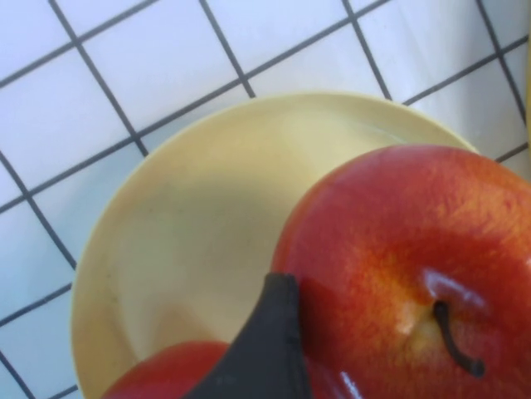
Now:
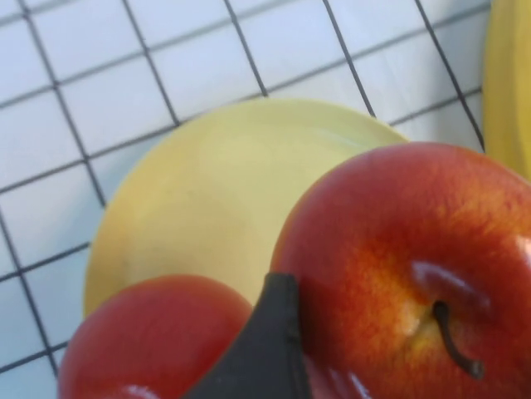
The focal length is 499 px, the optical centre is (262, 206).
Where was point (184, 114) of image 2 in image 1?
[148, 121]
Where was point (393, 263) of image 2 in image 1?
moved
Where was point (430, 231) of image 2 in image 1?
moved
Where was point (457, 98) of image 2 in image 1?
[494, 56]
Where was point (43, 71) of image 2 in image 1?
out of view
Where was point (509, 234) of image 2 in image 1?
moved
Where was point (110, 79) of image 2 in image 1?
[41, 87]
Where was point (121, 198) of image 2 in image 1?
[94, 244]
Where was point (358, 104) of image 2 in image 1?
[365, 76]
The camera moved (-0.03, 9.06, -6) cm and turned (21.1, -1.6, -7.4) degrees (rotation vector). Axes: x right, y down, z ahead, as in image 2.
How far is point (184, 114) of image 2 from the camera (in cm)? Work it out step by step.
In image 1: (148, 121)
Lens distortion: small
Without the rotation = (148, 121) rotated by (-21.1, 1.6, 7.4) degrees = (162, 293)
Parallax in y = 293 - 114 = 179 px
Pixels from centre = 293 - 206 = 87 px
Depth = (focal length · move down - pixels from centre · move ahead) / parallax = (499 · 9.06 - 87 · (-6)) / 179 = (4520.94 - (-522)) / 179 = 5042.94 / 179 = 28.2 cm
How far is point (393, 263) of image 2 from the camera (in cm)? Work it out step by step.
In image 1: it moved, so can't triangulate
Estimated depth ≈ 10.1 cm
